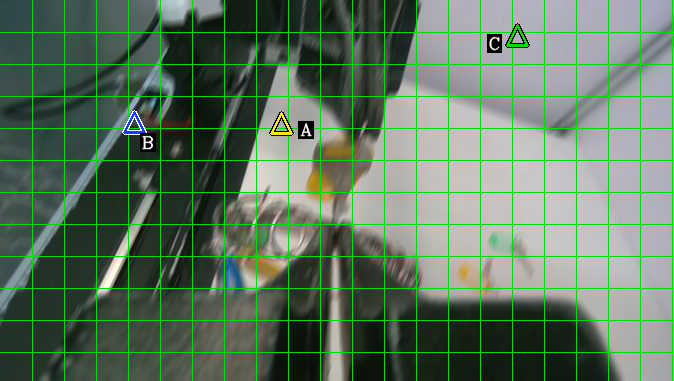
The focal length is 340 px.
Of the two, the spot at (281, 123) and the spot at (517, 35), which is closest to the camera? spot at (281, 123)
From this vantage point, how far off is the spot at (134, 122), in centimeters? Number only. 43.6
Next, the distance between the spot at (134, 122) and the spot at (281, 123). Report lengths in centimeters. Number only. 19.6
